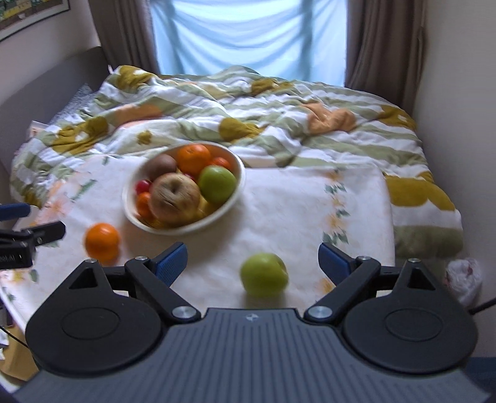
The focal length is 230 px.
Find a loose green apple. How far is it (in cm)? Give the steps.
Position in the image: (263, 275)
Edges: (241, 282), (286, 269)
Size in the image = √((286 − 241)² + (282 − 269)²) = 47 px
True size ≈ 4.8 cm
Depth = focal length × true size / size in the image = 230 × 4.8 / 47 = 23.5 cm
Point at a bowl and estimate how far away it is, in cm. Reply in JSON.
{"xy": [240, 173], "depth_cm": 33.8}
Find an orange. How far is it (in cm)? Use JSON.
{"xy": [102, 242], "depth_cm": 25.6}
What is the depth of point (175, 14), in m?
1.173
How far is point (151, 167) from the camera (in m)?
0.355
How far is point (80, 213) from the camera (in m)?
0.343
